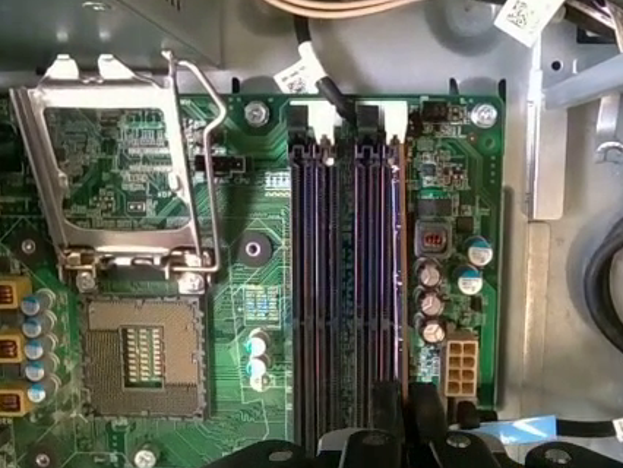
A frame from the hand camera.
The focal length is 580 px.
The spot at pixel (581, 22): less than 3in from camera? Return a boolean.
false
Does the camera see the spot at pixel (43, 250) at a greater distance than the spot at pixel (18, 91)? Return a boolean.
true
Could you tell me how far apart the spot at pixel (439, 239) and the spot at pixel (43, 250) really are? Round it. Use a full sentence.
In the real scene, the spot at pixel (439, 239) and the spot at pixel (43, 250) are separated by 5in, point to point.
